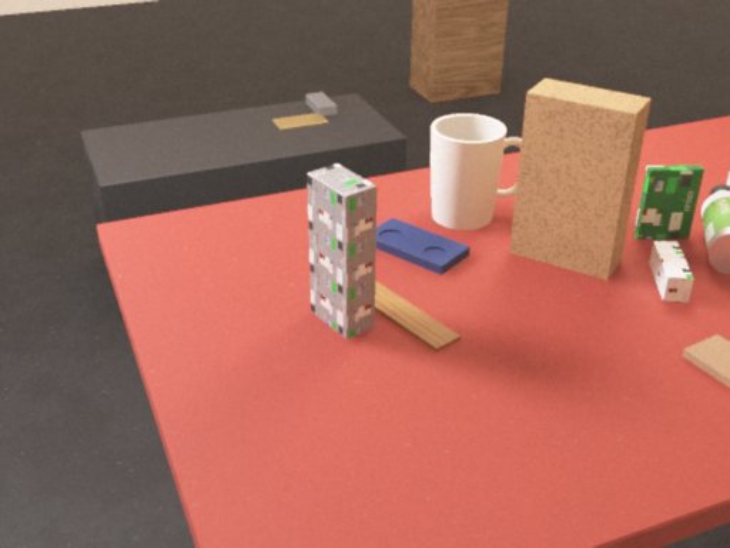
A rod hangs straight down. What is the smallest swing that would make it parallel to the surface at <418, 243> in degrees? around 89°
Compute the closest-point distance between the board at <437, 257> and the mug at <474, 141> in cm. around 4 cm
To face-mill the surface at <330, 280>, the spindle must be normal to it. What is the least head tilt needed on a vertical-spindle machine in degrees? around 90°
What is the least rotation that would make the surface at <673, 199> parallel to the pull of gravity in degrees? around 0°
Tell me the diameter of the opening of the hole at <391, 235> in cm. around 3 cm
